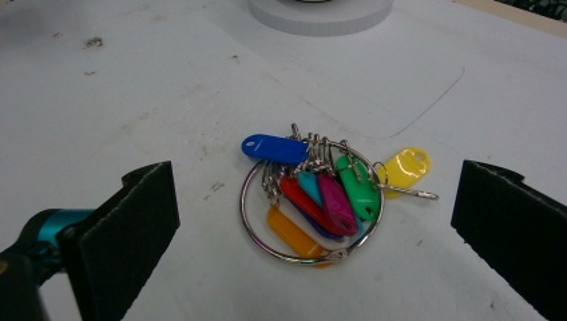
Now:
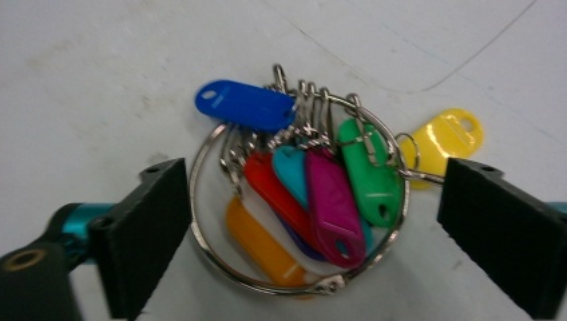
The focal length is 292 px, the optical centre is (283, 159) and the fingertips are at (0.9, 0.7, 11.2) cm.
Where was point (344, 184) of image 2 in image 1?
[342, 193]
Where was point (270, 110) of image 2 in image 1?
[292, 151]
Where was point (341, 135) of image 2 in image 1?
[338, 165]
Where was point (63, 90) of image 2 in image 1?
[147, 145]
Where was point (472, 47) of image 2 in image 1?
[421, 109]
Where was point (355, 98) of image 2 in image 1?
[345, 142]
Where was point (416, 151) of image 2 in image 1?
[387, 174]
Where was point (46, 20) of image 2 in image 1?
[131, 100]
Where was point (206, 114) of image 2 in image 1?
[249, 155]
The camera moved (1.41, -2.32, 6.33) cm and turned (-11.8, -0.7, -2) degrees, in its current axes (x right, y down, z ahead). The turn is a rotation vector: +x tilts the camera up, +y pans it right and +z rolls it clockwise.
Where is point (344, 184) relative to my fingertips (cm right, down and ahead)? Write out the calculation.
In image 1: (342, 193)
Lens distortion: small
With the camera's turn undone = (342, 193) rotated by (11.8, 0.7, 2) degrees = (345, 135)
Disparity in y = 135 − 184 = -49 px
Pixels from centre = 135 − 159 = -24 px
Depth = (focal length × move down − pixels from centre × move ahead) / disparity = (292 × (-2.32) − (-24) × 6.33) / (-49) = (-677.44 − (-151.92)) / (-49) = -525.52 / (-49) = 10.7 cm
Right of the camera = (x − centre x) × depth / focal length = (344 − 283) × 10.7 / 292 = 2.2 cm
Down from the camera = (y − centre y) × depth / focal length = (184 − 159) × 10.7 / 292 = 0.9 cm
Offset = (right, down, depth) − fingertips = (2.2, 0.9, 10.7) − (0.9, 0.7, 11.2) = (1.3, 0.2, -0.5) cm
If I closed now, would that point be between the fingertips? yes
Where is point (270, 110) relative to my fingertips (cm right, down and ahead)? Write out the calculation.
In image 1: (292, 151)
Lens distortion: small
With the camera's turn undone = (292, 151) rotated by (11.8, 0.7, 2) degrees = (297, 90)
Disparity in x = 297 − 270 = 27 px
Pixels from centre = 297 − 283 = 14 px
Depth = (focal length × move right − pixels from centre × move ahead) / disparity = (292 × 1.41 − 14 × 6.33) / 27 = (411.72 − 88.62) / 27 = 323.1 / 27 = 12.0 cm
Right of the camera = (x − centre x) × depth / focal length = (270 − 283) × 12.0 / 292 = -0.5 cm
Down from the camera = (y − centre y) × depth / focal length = (110 − 159) × 12.0 / 292 = -2.0 cm
Offset = (right, down, depth) − fingertips = (-0.5, -2.0, 12.0) − (0.9, 0.7, 11.2) = (-1.4, -2.7, 0.8) cm
If I closed now, would that point be between the fingertips? no
